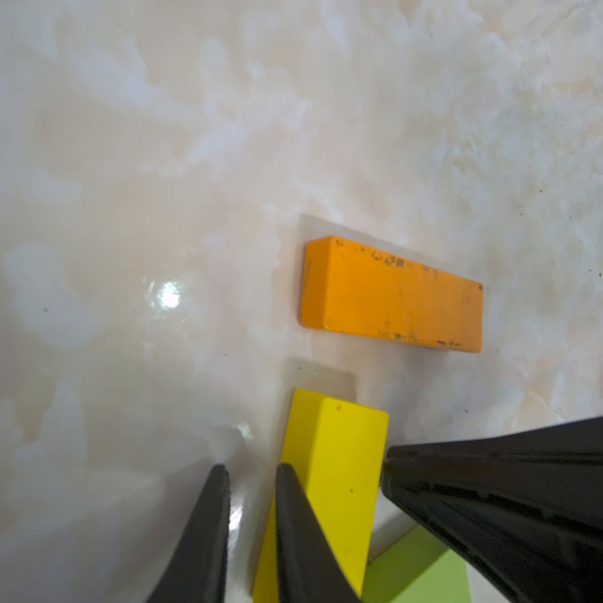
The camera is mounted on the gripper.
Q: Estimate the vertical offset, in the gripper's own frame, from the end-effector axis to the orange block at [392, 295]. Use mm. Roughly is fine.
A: up: 35 mm
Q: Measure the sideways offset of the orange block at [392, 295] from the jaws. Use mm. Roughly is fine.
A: right: 48 mm
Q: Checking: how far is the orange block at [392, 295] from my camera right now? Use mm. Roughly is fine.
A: 116 mm
